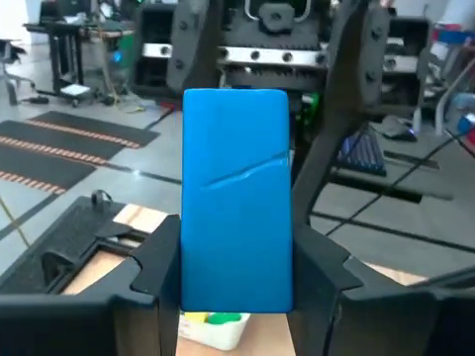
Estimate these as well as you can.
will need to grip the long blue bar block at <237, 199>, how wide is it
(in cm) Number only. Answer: 3.0
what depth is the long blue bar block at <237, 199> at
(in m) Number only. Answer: 0.087
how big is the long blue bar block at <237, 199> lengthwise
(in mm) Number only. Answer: 61
